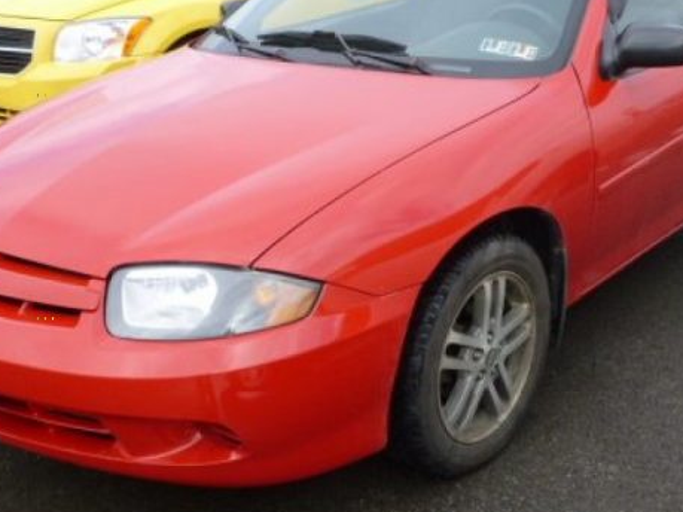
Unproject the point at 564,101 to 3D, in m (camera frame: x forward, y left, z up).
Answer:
(3.24, -0.68, 0.47)

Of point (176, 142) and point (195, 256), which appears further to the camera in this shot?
point (176, 142)

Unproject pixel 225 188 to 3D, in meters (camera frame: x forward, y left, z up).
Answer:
(2.76, 0.30, 0.18)

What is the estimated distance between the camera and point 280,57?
3.71 metres

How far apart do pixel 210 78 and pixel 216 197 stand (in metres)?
0.99

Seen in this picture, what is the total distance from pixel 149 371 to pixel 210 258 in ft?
0.99

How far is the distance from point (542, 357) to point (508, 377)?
0.18 metres

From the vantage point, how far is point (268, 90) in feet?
11.1

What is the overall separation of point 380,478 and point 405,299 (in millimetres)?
670

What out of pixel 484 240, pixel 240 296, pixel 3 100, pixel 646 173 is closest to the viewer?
pixel 240 296

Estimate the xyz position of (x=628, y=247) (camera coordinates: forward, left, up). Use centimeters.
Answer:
(370, -100, 3)

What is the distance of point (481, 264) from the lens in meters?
2.89

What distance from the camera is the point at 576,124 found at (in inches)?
128

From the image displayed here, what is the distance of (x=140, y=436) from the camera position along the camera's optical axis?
8.35 feet

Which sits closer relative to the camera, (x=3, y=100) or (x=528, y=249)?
(x=528, y=249)

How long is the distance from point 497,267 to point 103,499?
129 cm

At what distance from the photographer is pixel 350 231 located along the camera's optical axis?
103 inches

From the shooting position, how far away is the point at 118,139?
314 cm

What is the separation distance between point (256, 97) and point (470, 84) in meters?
0.67

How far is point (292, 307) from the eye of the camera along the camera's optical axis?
8.19 ft

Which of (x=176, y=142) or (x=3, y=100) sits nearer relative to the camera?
(x=176, y=142)

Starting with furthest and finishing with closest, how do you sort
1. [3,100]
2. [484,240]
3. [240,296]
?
[3,100]
[484,240]
[240,296]

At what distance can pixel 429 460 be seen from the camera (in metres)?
2.91
